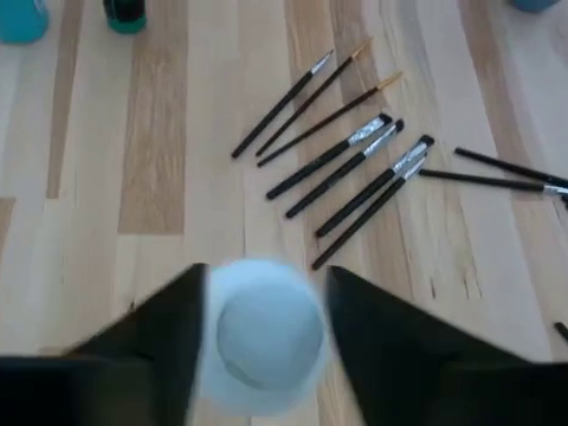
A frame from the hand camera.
For the fingertips to meet the smaller teal bottle at 15,18, what sideways, vertical and forward/back shift is required?
(a) right 17.5 centimetres, down 9.3 centimetres, forward 22.9 centimetres
(b) left 17.5 centimetres, down 9.3 centimetres, forward 22.9 centimetres
(c) right 17.5 centimetres, up 9.3 centimetres, forward 22.9 centimetres
(d) left 17.5 centimetres, up 9.3 centimetres, forward 22.9 centimetres
(d) left 17.5 centimetres, up 9.3 centimetres, forward 22.9 centimetres

